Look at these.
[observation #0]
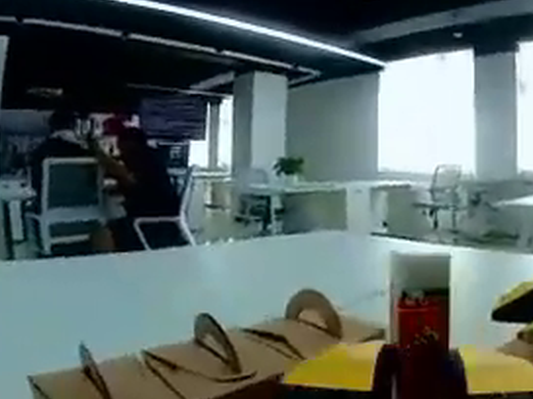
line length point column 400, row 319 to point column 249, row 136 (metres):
6.12
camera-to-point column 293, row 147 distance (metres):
6.48
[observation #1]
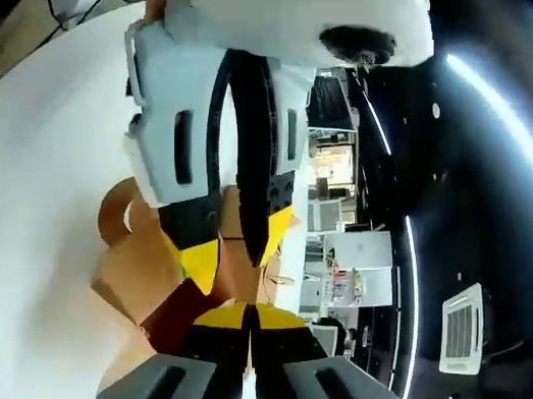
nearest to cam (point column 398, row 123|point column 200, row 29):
point column 200, row 29
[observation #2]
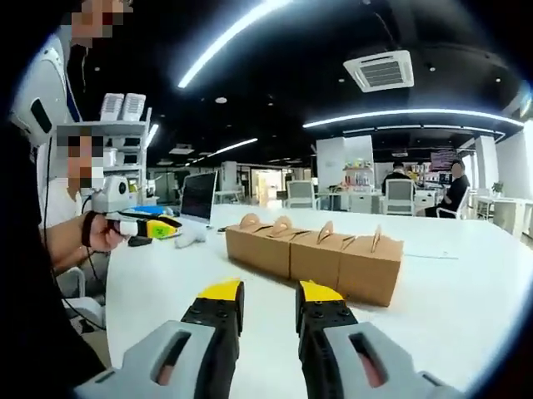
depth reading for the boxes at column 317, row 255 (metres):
0.27
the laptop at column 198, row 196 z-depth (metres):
0.83
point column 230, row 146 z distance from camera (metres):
4.94
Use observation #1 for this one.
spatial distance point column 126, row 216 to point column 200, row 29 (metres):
0.18
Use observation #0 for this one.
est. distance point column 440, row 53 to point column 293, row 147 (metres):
2.69
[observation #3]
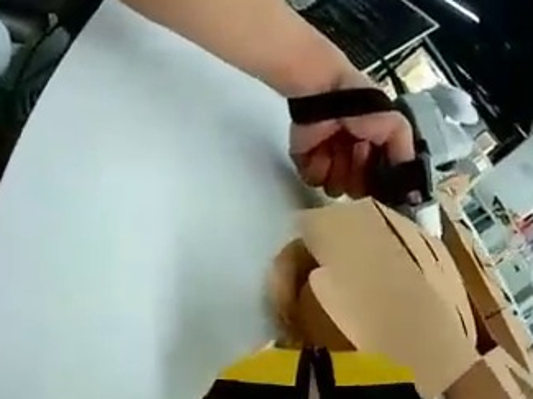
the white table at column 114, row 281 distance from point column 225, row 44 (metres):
0.18
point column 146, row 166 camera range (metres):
0.19
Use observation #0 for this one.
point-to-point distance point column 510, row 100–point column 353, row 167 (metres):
2.34
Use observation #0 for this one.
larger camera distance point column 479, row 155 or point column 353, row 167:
point column 353, row 167
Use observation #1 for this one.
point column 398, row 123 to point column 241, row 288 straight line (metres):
4.61
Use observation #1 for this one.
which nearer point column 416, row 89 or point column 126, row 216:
point column 126, row 216
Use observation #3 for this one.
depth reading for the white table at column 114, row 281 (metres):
0.14
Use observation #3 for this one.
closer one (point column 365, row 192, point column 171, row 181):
point column 171, row 181
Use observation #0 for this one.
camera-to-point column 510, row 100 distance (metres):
4.10
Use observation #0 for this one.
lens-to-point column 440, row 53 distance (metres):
4.75
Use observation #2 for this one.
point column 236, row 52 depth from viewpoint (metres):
1.62
